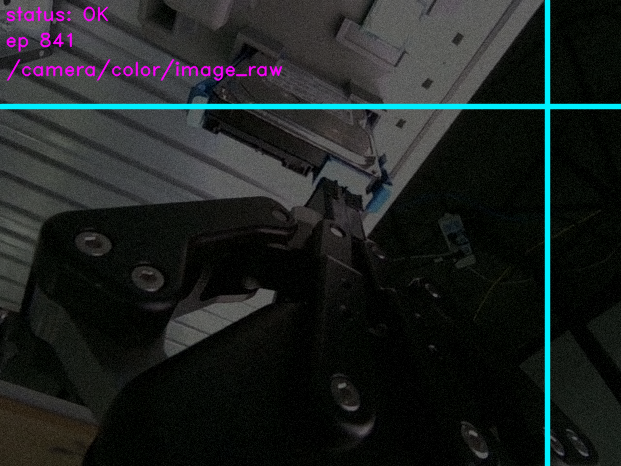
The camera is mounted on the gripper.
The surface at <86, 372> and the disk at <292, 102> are nineteen centimetres apart.
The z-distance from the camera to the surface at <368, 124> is twenty-nine centimetres.
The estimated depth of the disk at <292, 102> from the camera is twenty-two centimetres.
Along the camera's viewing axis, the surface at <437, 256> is one hundred forty-one centimetres out.
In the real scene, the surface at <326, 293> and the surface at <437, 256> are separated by one hundred forty-one centimetres, point to point.
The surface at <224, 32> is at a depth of thirty-one centimetres.
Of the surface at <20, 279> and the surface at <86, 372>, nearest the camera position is the surface at <86, 372>.
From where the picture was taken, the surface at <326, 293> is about nine centimetres away.
